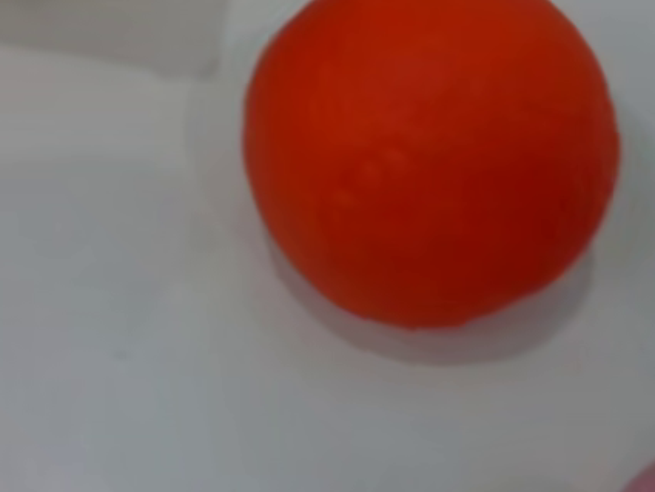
Of the surface at x=618, y=43 and the surface at x=546, y=204, which has the smaller depth?
Should be the surface at x=546, y=204.
Check: the surface at x=329, y=374 nearer than 40 centimeters to camera? Return a boolean.
true
How far from the surface at x=378, y=184 is the surface at x=614, y=372? Report lengths in cm.
approx 9.3 centimeters
State how much farther from the camera the surface at x=36, y=355 is than the surface at x=381, y=258. Report lengths in cm.
Looks like 3.2 centimeters.
Which is the more distant of the surface at x=378, y=184 and the surface at x=614, y=372?
The surface at x=614, y=372 is the farther one.
